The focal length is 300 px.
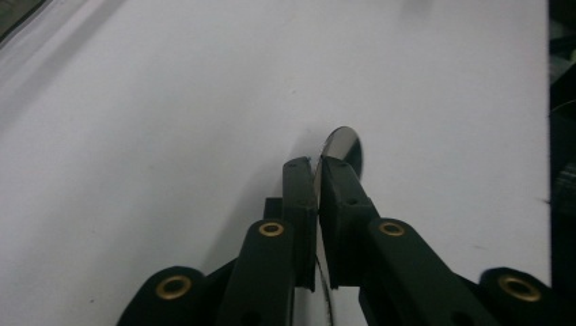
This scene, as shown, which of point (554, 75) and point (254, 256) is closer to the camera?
point (254, 256)

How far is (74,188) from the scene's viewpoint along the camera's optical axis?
0.376 feet

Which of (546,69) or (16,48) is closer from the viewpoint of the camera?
(16,48)

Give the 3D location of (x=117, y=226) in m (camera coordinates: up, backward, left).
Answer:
(-0.024, -0.111, 0.065)

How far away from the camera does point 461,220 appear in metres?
0.126

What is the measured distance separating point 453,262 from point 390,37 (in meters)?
0.119

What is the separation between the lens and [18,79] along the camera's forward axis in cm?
13.0

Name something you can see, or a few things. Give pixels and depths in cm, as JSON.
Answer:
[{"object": "metal spoon", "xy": [343, 146], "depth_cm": 11.4}]

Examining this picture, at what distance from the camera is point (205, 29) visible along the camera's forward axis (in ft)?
0.498

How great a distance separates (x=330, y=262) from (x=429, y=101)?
0.356 ft

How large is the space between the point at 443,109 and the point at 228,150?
108 mm

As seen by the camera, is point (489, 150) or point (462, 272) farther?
point (489, 150)

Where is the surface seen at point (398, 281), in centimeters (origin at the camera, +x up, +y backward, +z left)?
(-2.2, -5.5, -2.1)

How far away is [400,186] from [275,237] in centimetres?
8.1

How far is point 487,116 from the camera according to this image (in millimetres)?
149

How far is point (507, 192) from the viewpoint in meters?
0.134

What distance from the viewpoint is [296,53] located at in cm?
15.2

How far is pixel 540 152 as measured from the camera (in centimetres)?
14.4
